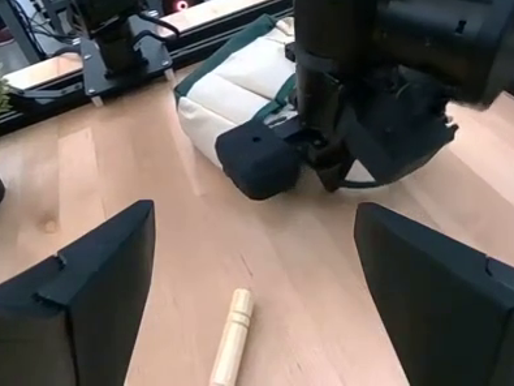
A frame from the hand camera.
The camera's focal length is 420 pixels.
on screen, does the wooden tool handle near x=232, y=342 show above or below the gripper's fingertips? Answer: below
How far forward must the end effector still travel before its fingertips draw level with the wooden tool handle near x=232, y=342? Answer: 0.132 meters
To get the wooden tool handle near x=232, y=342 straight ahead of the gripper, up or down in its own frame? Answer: down
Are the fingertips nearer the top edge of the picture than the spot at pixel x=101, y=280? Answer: yes
